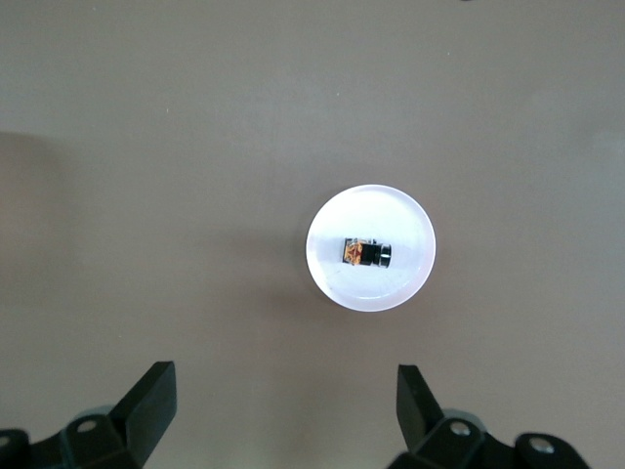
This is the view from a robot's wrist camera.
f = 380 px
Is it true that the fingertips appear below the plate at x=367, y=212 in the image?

Yes.

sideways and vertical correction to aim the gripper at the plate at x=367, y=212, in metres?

Right by 0.090 metres; up by 0.049 metres.

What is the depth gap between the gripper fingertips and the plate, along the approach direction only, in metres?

0.388 metres.

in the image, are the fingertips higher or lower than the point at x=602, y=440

Higher.

